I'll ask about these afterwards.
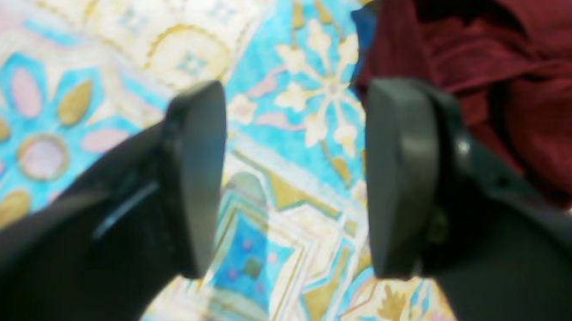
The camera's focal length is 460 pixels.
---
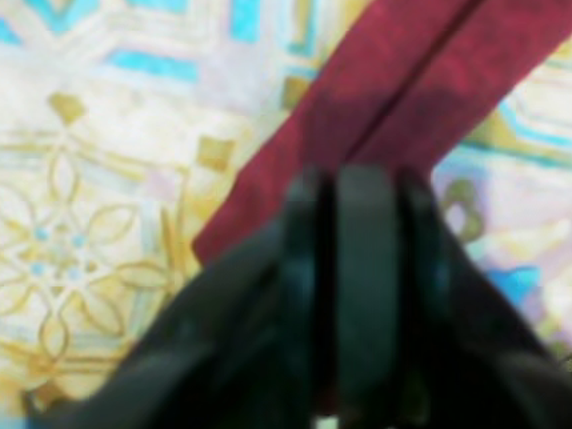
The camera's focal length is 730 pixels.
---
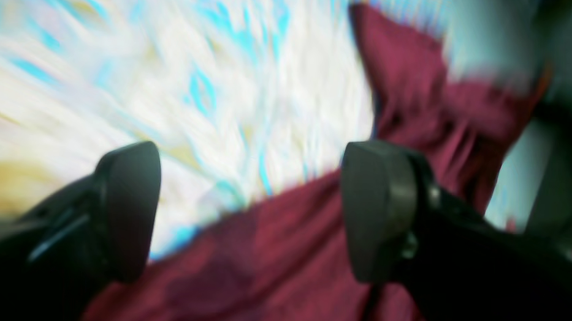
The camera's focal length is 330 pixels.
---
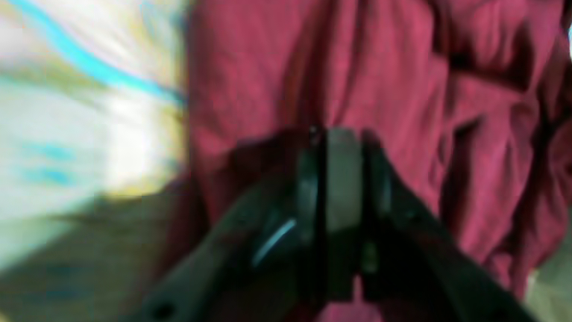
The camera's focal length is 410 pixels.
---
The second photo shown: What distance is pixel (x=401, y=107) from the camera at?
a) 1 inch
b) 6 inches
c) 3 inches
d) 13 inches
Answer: b
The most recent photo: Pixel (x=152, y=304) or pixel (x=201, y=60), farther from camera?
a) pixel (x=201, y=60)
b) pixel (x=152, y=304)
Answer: a
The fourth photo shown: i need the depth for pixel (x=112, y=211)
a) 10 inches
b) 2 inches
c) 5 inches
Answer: c
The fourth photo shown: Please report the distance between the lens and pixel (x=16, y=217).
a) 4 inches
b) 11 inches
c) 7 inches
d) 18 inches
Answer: a
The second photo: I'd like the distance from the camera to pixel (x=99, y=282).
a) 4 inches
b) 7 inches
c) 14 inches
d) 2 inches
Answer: b
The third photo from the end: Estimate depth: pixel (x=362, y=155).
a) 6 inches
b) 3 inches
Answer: a
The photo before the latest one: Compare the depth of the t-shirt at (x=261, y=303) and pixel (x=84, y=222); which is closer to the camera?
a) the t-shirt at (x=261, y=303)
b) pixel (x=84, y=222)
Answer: b
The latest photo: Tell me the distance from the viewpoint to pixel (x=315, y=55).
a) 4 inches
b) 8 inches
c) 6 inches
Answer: c
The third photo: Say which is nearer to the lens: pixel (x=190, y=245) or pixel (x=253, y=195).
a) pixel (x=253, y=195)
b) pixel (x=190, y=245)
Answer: b
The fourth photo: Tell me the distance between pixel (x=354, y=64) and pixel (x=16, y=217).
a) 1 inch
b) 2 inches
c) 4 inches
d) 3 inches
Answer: c
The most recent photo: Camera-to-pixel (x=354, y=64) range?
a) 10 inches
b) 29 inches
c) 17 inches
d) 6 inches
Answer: d
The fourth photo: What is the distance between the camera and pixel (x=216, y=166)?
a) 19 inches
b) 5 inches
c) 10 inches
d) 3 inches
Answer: b
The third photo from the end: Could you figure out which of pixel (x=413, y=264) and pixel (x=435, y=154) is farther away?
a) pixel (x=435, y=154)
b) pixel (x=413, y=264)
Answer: a
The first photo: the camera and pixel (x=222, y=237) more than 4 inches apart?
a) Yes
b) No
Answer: a
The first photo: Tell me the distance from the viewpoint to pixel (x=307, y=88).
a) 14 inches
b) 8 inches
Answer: b
